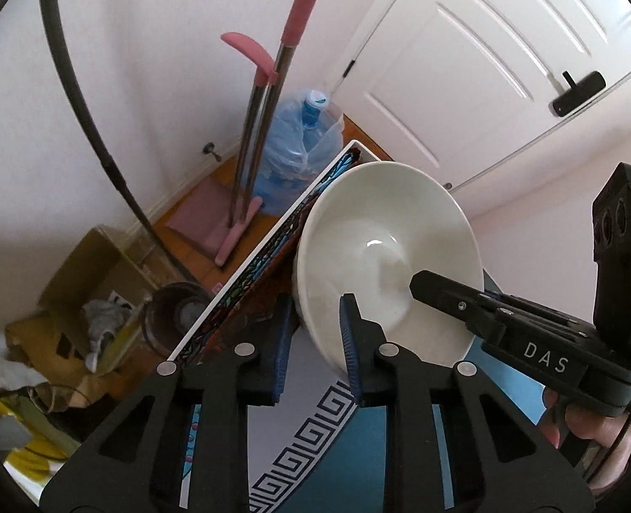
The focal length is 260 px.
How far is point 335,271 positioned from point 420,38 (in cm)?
90.8

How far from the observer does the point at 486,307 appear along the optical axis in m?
0.118

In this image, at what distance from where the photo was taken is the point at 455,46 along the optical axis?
0.528 meters

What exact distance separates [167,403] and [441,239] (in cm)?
17.0

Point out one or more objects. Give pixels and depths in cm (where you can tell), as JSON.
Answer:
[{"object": "cardboard box", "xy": [86, 281]}, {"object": "white empty bowl", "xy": [384, 247], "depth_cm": 16.8}, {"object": "white door", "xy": [485, 62], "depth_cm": 50.9}, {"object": "pink-handled mop", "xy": [271, 104]}]

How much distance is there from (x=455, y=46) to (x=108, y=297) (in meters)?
1.370

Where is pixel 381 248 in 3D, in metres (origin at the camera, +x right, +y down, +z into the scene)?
(0.044, -0.005, 0.167)

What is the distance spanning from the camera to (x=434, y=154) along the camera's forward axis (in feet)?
3.109

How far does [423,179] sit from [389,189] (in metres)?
0.022

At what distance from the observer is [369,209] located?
0.512 feet

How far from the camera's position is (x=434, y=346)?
0.469 ft

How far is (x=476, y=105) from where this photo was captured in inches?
25.96

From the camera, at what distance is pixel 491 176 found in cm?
85.1

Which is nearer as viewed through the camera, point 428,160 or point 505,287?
point 505,287

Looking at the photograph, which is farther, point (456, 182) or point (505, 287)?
point (456, 182)

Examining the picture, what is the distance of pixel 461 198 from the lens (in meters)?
1.049

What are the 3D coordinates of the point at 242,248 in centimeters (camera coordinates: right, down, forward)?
(-23.1, -2.3, 79.8)

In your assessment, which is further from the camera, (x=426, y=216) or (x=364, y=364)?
(x=426, y=216)
